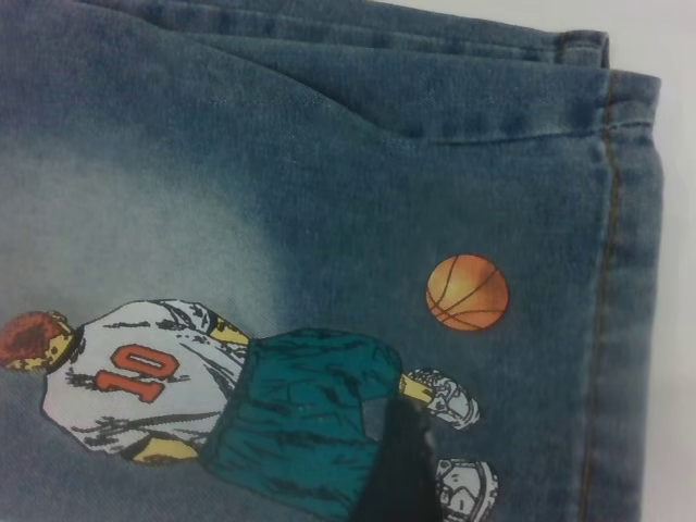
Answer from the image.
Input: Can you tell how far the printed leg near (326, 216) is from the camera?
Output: Roughly 220 mm.
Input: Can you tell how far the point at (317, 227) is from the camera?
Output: Roughly 219 mm.
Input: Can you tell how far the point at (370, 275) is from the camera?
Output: Roughly 216 mm.
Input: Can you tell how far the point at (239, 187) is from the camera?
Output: Roughly 221 mm.
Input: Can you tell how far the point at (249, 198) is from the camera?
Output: Roughly 220 mm.
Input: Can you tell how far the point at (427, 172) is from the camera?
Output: Roughly 225 mm.
